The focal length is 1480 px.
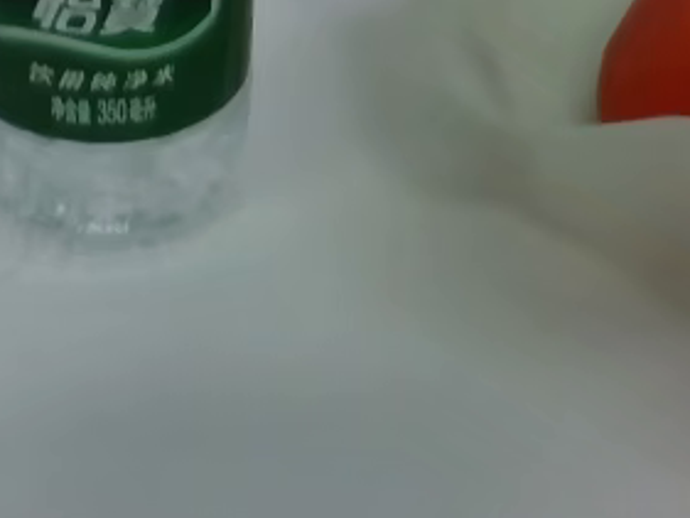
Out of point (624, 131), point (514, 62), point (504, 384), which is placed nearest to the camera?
point (624, 131)

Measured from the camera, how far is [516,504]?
0.261m

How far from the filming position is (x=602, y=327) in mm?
295

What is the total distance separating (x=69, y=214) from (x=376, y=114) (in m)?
0.081

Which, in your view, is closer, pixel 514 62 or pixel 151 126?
pixel 151 126

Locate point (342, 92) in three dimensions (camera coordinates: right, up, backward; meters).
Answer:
(-0.001, 0.038, -0.343)

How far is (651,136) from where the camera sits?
246 millimetres

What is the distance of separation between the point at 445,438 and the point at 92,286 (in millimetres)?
75

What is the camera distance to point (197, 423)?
0.266 metres

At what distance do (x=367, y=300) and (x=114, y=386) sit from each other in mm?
55

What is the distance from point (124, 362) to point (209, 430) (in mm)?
23

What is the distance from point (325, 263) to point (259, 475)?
0.056m

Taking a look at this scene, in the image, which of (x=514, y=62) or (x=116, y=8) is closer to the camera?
(x=116, y=8)

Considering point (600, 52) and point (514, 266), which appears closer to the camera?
point (514, 266)

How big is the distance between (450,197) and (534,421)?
0.063 metres

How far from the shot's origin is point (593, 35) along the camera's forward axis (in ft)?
1.157

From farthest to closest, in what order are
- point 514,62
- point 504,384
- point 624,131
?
point 514,62 > point 504,384 > point 624,131

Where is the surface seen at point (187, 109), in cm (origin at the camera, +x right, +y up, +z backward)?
(-2.9, 2.8, -27.8)

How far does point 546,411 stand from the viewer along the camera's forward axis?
0.278 m

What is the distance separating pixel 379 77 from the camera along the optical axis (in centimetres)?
34.8

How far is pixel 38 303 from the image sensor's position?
11.18 inches

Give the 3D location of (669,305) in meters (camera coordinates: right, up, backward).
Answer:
(0.064, -0.009, -0.301)

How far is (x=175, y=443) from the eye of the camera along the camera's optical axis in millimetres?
262
